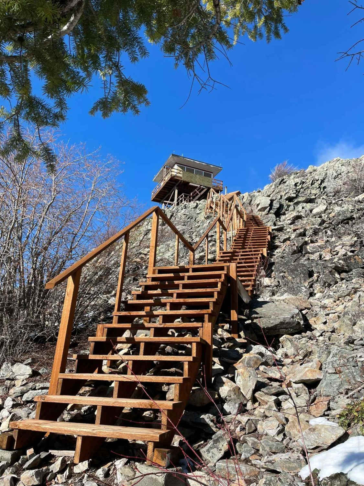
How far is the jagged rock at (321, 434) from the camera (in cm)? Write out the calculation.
Endpoints: (298, 438), (343, 435)
True span ~ 33.9 cm
Span in the image = sqrt((343 - 298)**2 + (438 - 435)**2) = 45 px
Focal length ~ 330 px
Distance = focal length * true span / span in the image = 330 * 33.9 / 45 = 248.6 cm
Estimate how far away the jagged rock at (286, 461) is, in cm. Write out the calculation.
Endpoints: (261, 461), (306, 464)
True span ~ 30.8 cm
Span in the image = sqrt((306 - 261)**2 + (464 - 461)**2) = 45 px
Distance = focal length * true span / span in the image = 330 * 30.8 / 45 = 225.9 cm
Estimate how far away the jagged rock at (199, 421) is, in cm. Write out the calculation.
Endpoints: (180, 420), (218, 428)
True span ~ 35.6 cm
Span in the image = sqrt((218 - 180)**2 + (428 - 420)**2) = 39 px
Distance = focal length * true span / span in the image = 330 * 35.6 / 39 = 301.2 cm
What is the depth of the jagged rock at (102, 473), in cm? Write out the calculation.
Endpoints: (97, 478), (109, 466)
True span ~ 13.3 cm
Span in the image = sqrt((109 - 97)**2 + (478 - 466)**2) = 17 px
Distance = focal length * true span / span in the image = 330 * 13.3 / 17 = 258.2 cm
